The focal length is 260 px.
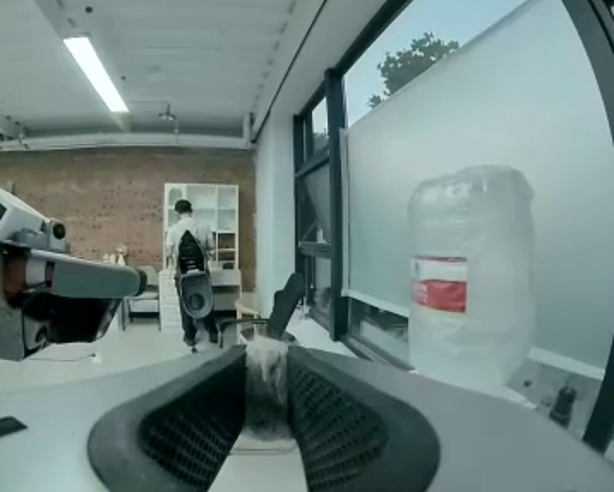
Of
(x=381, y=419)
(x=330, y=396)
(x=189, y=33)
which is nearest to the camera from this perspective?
(x=381, y=419)

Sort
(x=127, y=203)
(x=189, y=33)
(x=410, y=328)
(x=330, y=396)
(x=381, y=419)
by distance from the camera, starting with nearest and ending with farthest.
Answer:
(x=381, y=419)
(x=330, y=396)
(x=410, y=328)
(x=189, y=33)
(x=127, y=203)

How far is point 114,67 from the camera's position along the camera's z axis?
1.75 meters

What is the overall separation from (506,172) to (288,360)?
50.6 centimetres

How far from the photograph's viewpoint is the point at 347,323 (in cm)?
206.9

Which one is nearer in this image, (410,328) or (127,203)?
(410,328)

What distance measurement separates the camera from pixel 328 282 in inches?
95.08

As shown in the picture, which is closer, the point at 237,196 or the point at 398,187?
the point at 398,187

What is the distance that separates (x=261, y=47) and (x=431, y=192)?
2285mm

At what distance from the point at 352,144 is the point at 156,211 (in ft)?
9.21

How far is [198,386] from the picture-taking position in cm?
7.1

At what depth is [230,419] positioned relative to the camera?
0.09m

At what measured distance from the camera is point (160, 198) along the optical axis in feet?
10.59

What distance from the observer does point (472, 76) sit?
0.88 metres

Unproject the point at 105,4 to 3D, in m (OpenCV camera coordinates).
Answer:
(-1.392, -1.731, 1.040)

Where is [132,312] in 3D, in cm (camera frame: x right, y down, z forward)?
(-235.8, 98.1, 306.2)

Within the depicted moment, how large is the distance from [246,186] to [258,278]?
134.3 centimetres

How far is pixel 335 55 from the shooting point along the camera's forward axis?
5.812ft

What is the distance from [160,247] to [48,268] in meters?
3.57

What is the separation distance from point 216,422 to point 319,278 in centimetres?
256.0

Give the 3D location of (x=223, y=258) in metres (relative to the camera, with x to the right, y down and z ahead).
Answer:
(-1.138, 0.179, 3.446)

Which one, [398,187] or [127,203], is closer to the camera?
[398,187]

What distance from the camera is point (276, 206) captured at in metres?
2.87
